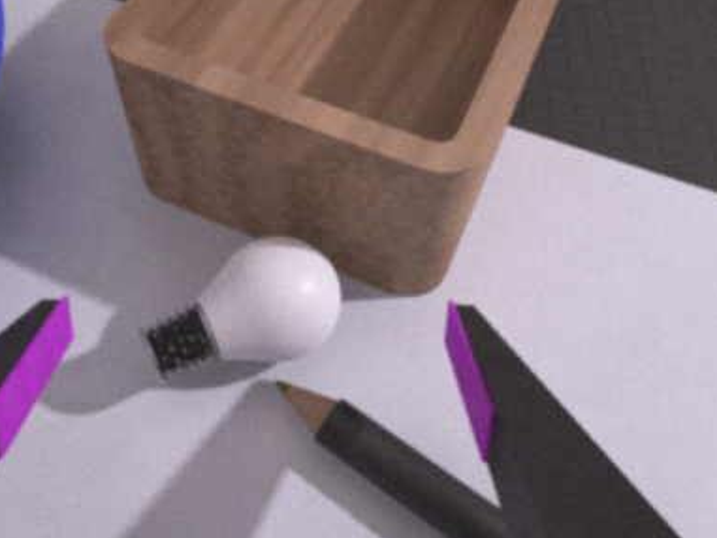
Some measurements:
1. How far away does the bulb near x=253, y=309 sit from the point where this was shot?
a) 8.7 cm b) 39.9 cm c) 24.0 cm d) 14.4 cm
d
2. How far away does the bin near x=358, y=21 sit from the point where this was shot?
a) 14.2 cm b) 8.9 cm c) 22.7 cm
c
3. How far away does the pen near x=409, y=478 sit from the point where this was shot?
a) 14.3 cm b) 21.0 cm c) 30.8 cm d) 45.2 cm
a
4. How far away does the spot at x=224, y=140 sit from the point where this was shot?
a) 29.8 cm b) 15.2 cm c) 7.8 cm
b
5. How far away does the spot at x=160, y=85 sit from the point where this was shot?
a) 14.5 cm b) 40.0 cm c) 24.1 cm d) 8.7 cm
a
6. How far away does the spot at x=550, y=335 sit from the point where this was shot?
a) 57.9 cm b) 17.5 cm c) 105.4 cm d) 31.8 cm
b
